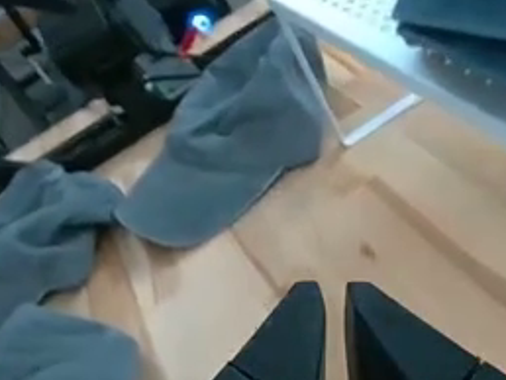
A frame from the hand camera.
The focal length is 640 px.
Of the stand at (334, 2) and the hat at (246, 124), the one farther from the camera is the hat.
Physically, the hat at (246, 124) is about 0.214 meters in length.
The vector from the stand at (334, 2) to the hat at (246, 124) has a length of 0.169 meters.
